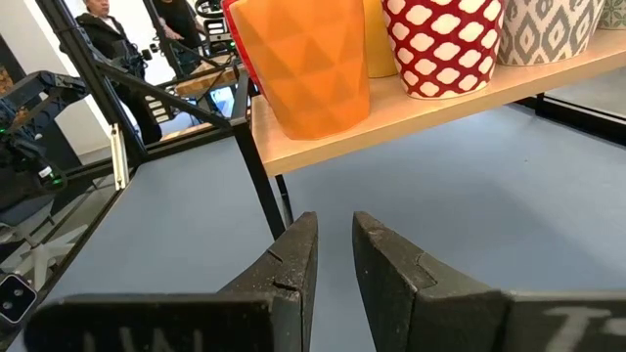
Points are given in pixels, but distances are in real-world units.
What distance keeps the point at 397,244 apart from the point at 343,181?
1.104 feet

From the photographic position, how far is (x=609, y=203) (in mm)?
285

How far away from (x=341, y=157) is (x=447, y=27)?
0.280 m

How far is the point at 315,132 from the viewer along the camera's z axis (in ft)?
0.712

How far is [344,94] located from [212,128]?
523 millimetres

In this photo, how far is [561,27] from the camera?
8.79 inches

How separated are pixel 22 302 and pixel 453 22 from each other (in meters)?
0.514

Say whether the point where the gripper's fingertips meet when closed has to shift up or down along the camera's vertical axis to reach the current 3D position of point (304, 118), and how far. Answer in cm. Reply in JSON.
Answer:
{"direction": "up", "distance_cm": 5.7}

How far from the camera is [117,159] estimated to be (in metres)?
0.578

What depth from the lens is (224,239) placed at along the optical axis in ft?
1.222

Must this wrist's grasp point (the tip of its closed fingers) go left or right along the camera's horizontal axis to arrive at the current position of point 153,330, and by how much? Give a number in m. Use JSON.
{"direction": "left", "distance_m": 0.028}

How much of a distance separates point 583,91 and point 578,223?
293mm

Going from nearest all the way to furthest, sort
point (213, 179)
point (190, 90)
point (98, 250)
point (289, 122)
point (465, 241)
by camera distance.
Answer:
point (289, 122)
point (465, 241)
point (98, 250)
point (213, 179)
point (190, 90)

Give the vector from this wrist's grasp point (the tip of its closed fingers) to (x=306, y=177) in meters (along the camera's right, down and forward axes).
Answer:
(-0.019, -0.018, 0.335)

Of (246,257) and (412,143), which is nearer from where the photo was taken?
(246,257)

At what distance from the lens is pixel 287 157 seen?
0.213 meters

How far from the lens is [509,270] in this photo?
0.828ft

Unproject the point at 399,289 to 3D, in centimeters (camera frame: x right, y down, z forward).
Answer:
(1.9, 2.4, 6.9)

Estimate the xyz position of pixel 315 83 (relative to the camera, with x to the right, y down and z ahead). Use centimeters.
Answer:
(0.2, -5.8, 19.8)

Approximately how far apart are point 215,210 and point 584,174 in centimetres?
42.7

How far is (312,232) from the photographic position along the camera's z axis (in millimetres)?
87

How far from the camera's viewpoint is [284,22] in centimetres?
17.6

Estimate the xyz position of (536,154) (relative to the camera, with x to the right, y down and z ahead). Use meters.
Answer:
(0.262, -0.026, 0.369)

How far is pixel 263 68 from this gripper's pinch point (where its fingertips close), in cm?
12.9

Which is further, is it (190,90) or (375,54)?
(190,90)

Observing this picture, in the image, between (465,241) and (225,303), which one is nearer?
(225,303)

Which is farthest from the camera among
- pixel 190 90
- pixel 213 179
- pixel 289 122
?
pixel 190 90
